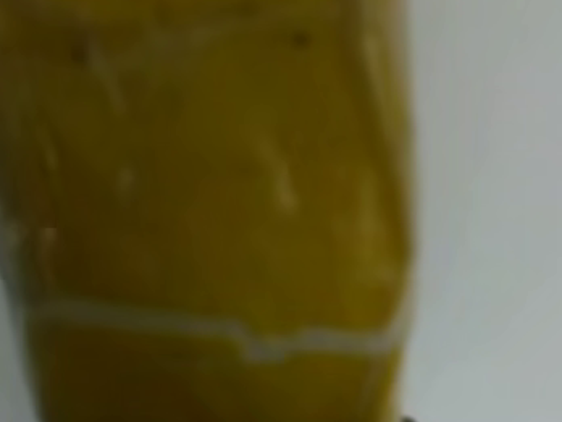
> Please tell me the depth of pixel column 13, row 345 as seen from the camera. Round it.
11 in
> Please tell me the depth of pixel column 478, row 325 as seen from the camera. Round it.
11 in
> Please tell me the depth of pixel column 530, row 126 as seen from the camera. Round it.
11 in
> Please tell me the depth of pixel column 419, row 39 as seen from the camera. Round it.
10 in
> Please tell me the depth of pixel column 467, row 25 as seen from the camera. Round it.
10 in
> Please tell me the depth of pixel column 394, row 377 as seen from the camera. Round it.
11 in
